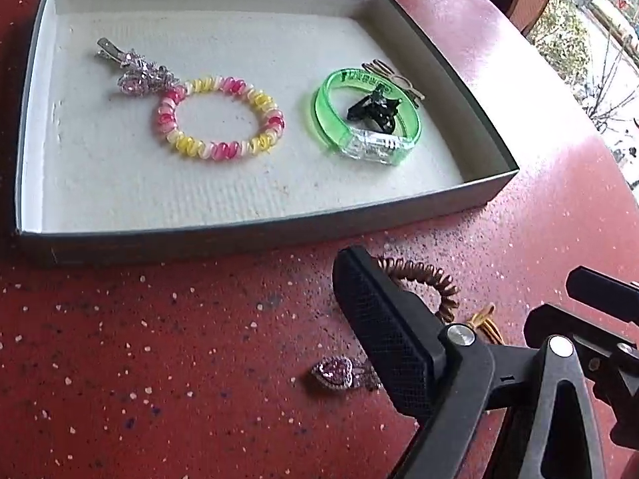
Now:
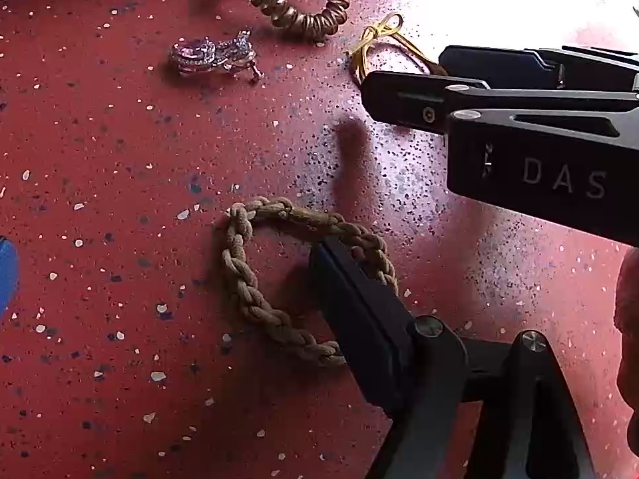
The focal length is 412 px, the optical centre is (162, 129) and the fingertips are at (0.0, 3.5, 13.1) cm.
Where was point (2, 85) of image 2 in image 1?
[154, 387]
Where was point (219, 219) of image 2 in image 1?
out of view
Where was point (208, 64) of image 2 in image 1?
[346, 388]
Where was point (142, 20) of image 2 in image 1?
[285, 321]
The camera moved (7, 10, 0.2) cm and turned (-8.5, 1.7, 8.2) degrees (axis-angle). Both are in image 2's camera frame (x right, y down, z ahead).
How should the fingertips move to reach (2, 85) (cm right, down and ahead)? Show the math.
Same point in image 1: (154, 387)
Lens distortion: too large to triangulate
Depth ≈ 15.6 cm
Right of the camera ≈ -6.4 cm
Down from the camera ≈ -1.8 cm
From the fingertips = (right, down, depth) - fingertips = (-6.4, -1.8, 15.6) - (0.0, 3.5, 13.1) = (-6.4, -5.3, 2.5) cm
If I closed now, would that point be between the fingertips? no
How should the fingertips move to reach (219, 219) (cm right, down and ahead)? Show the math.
Same point in image 1: out of view, so can't triangulate
Depth ≈ 12.6 cm
Right of the camera = (x - centre x) · depth / focal length = (219 - 162) · 12.6 / 412 = 1.7 cm
Down from the camera = (y - centre y) · depth / focal length = (219 - 129) · 12.6 / 412 = 2.8 cm
From the fingertips = (right, down, depth) - fingertips = (1.7, 2.8, 12.6) - (0.0, 3.5, 13.1) = (1.7, -0.7, -0.5) cm
If I closed now, would that point be between the fingertips? yes
